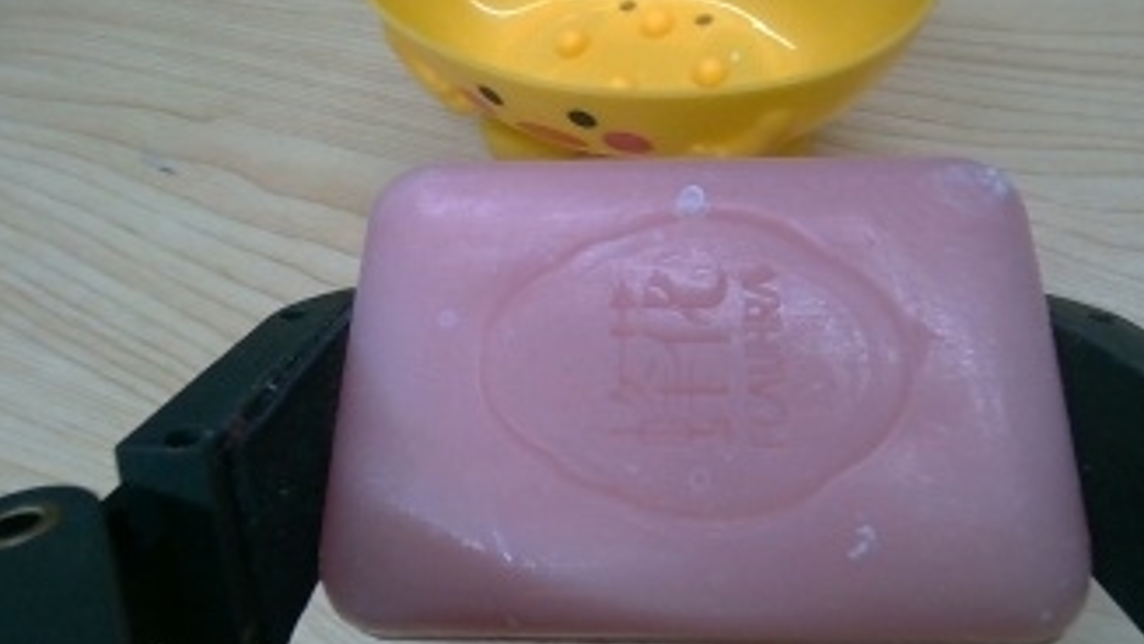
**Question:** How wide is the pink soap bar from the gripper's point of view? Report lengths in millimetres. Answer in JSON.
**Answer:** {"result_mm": 48}

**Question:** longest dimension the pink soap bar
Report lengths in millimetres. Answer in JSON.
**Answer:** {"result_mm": 73}

